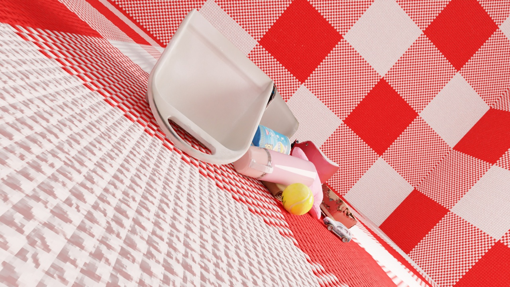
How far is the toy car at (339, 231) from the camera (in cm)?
96.6
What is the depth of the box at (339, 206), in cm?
110.8
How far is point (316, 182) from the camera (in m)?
0.932
